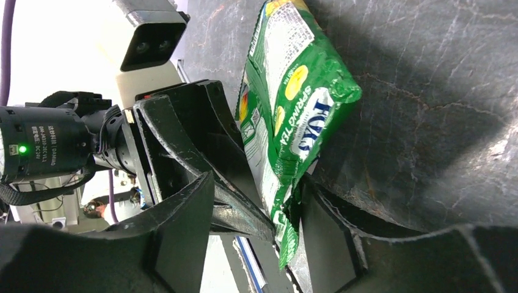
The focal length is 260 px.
**Along the gripper's forward direction, how far do the fingertips have left to the green bag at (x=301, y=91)?**
0.9 cm

**teleop check: sideways distance from claw to the green bag?**
2.1 cm to the right

